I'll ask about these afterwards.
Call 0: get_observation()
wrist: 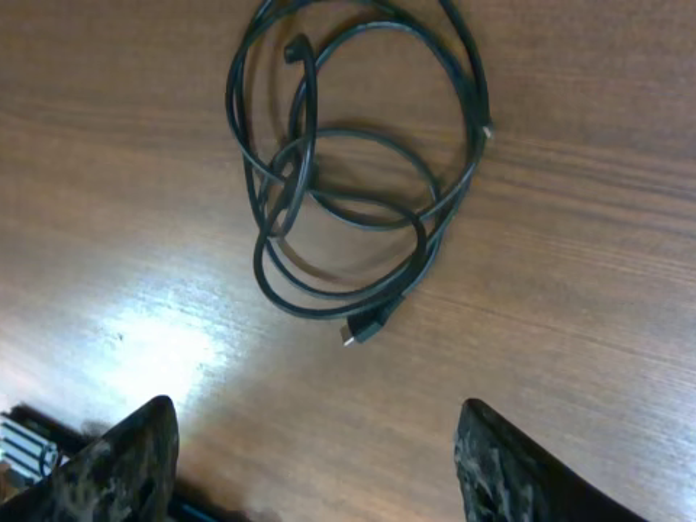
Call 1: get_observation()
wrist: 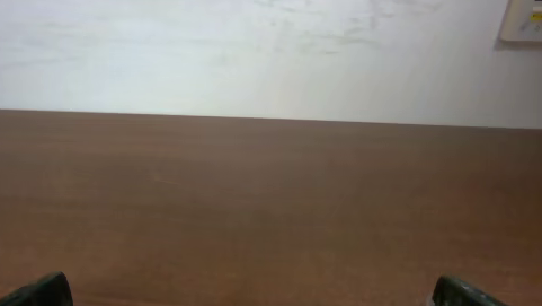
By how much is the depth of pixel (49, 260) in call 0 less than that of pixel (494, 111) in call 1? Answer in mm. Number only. 162
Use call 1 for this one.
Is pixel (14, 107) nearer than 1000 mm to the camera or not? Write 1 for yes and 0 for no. 1
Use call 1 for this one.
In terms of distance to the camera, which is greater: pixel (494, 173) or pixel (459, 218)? pixel (494, 173)
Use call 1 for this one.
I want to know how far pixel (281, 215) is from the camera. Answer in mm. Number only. 399
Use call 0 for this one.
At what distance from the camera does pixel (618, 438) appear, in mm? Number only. 287
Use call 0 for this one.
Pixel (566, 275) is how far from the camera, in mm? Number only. 281
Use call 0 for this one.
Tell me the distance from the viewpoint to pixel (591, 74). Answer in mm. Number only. 258
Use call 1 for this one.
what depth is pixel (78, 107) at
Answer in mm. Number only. 627
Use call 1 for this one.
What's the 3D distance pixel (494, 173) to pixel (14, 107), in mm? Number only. 774
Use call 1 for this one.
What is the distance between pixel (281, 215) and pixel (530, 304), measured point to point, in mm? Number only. 230
